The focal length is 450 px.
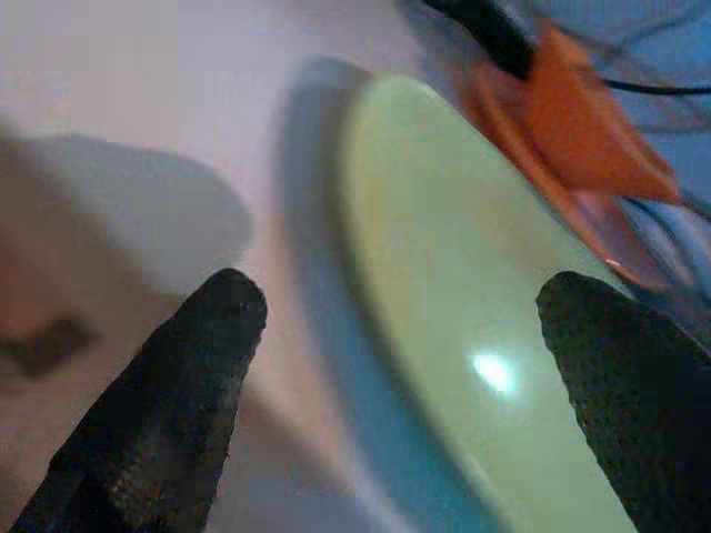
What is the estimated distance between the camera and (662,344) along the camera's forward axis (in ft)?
0.233

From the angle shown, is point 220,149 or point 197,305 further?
point 220,149

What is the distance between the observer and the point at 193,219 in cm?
13.2

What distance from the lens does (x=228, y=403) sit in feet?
0.259

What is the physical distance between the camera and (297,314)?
13.3 centimetres

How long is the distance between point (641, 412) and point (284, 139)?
0.481 feet

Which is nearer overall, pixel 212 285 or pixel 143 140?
pixel 212 285

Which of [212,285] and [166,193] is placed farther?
[166,193]

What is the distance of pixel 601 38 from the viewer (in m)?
0.457

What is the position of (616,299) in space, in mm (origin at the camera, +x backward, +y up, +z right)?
(-83, -5, 48)

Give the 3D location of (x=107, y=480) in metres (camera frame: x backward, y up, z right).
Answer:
(-0.054, -0.025, -0.030)

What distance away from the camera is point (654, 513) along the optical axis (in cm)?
6.4

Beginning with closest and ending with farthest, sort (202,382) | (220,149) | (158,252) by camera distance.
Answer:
1. (202,382)
2. (158,252)
3. (220,149)

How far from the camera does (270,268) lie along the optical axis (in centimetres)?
13.7

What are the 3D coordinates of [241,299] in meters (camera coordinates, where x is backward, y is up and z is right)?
(-0.088, -0.006, -0.023)

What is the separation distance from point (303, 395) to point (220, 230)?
2.16 inches

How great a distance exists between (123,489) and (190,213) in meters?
0.092

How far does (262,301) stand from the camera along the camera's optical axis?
0.326ft

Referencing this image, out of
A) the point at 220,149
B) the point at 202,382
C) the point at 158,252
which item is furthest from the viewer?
the point at 220,149

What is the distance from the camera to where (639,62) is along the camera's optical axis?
45.6cm

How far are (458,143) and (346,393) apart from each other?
16.2 cm

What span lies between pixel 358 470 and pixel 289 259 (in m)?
0.065

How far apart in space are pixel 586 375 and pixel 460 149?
178 mm
